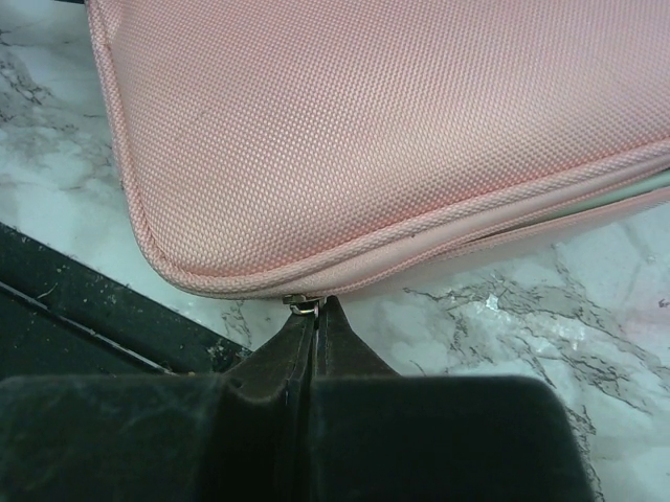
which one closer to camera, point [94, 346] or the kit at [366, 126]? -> kit at [366, 126]
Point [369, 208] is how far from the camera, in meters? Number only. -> 0.111
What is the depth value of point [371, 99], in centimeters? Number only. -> 11.7
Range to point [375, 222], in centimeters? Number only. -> 11.2
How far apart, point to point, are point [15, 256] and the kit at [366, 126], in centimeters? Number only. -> 21.9
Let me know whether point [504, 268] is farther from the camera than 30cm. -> No.
